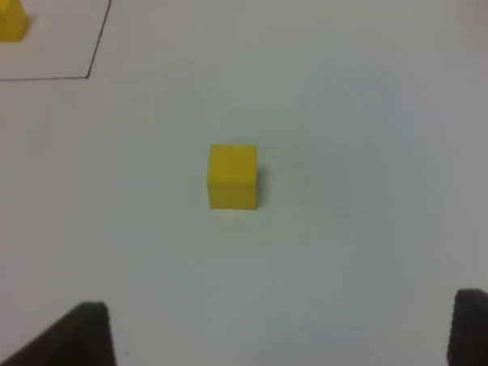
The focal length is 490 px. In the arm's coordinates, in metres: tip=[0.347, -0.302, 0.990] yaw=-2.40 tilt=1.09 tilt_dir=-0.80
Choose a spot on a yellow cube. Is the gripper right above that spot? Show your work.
Yellow cube: pixel (233, 175)
Going straight down, the gripper lands: below the image
Gap right in the image ≈ -0.025 m
Gap up in the image ≈ 0.207 m
Image right, in the arm's axes = (cos(yaw), sin(yaw)) = (cos(-2.40), sin(-2.40)) = (-0.737, -0.675)
Image up, in the arm's axes = (-sin(yaw), cos(yaw)) = (0.675, -0.737)
Move = gap right · image right + gap up · image up = -0.025 · (-0.737, -0.675) + 0.207 · (0.675, -0.737) = (0.158, -0.136) m
New position = tip + move = (0.347, -0.302) + (0.158, -0.136) = (0.505, -0.438) m
Length of the move = √(0.158² + (-0.136)²) = 0.208 m
Lined up (within 0.02 m)? 0.208 ≥ 0.02, so no
